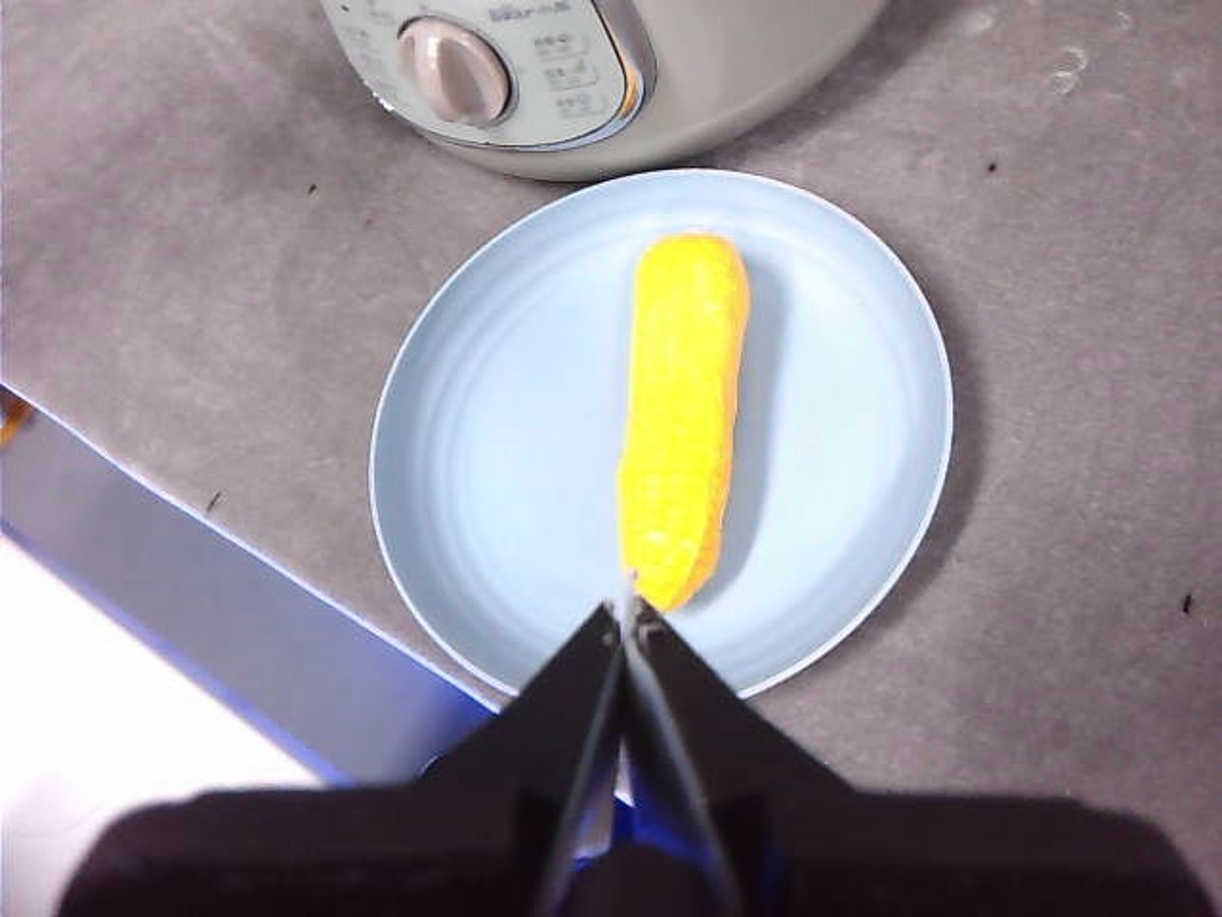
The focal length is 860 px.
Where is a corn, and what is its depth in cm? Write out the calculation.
Location: (694, 297)
Opposite edges: (629, 417), (732, 426)
Size in the image = √((732 - 629)² + (426 - 417)²) = 103 px
Physical size ≈ 3.3 cm
Depth = focal length × physical size / size in the image = 860 × 3.3 / 103 = 27.6 cm
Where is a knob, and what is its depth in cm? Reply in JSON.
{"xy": [451, 65], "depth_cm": 28.2}
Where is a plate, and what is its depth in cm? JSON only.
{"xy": [499, 428], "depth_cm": 32.6}
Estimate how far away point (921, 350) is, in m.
0.278
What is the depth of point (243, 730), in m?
0.317
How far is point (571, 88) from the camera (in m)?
0.287
